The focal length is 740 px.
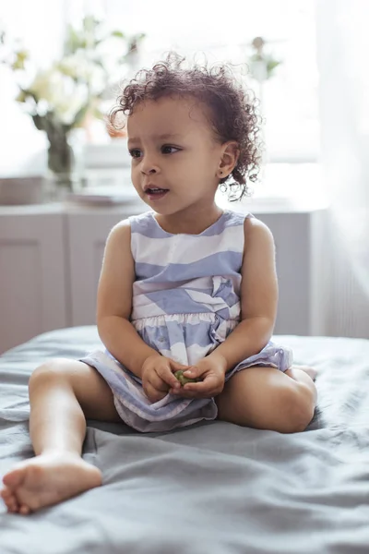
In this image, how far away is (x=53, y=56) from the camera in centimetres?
251

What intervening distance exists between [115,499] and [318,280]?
1385 millimetres

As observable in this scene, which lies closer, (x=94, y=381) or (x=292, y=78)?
(x=94, y=381)

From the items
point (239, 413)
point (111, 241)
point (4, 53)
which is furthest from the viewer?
point (4, 53)

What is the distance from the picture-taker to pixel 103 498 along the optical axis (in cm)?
77

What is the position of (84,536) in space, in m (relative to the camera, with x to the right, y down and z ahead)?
(-0.09, 0.24, 0.67)

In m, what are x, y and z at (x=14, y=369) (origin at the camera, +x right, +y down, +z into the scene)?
(-0.29, 0.16, 1.27)

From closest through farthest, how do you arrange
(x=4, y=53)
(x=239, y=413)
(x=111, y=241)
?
(x=239, y=413) < (x=111, y=241) < (x=4, y=53)

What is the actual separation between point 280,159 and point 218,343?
1.33 meters

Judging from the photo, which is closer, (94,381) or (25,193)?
(94,381)

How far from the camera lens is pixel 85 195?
7.07 ft

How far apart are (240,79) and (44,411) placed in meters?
0.67

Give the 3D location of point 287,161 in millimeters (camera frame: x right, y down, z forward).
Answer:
(325, -366, 2352)

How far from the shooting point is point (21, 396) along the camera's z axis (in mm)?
1149

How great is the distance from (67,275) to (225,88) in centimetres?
105

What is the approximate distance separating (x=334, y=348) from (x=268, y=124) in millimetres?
1094

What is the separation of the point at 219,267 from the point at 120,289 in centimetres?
16

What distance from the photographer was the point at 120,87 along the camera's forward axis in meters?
1.29

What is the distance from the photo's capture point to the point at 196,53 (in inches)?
53.7

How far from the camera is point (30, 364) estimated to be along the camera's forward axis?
1.32m

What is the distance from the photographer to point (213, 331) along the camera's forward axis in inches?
44.6

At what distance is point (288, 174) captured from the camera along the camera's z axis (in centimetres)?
235

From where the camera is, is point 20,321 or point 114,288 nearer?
point 114,288
